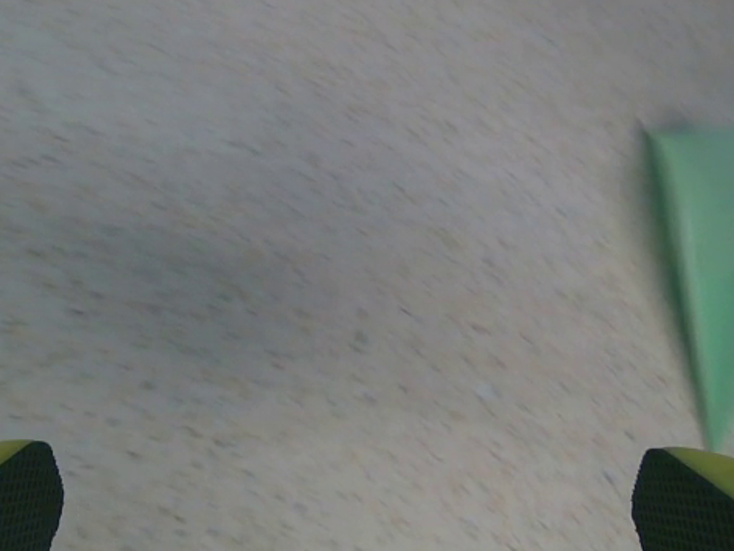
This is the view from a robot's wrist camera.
How far does the hand have to reach forward to get level with the green paper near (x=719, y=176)? A rough figure will do. Tell me briefly.
Answer: Something like 12 inches.
Side offset from my fingertips to the green paper? A rough figure will do. Tell me briefly.
Answer: Something like 9 inches right.
